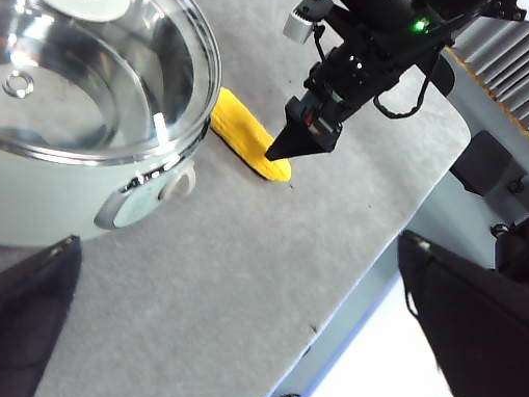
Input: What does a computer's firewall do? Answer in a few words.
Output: Blocks unwanted network traffic
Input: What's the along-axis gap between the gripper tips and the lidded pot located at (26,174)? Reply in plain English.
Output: 13.4 centimetres ahead.
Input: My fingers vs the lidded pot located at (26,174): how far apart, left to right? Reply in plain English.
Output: Around 12.2 centimetres to the left.
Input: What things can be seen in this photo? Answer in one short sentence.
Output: There is a large pot with a clear lid, a long yellow object, a black robot gripper with a small green light, and a table.
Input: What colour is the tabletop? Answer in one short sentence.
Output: The tabletop is grey.
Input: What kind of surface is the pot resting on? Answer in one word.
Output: Table
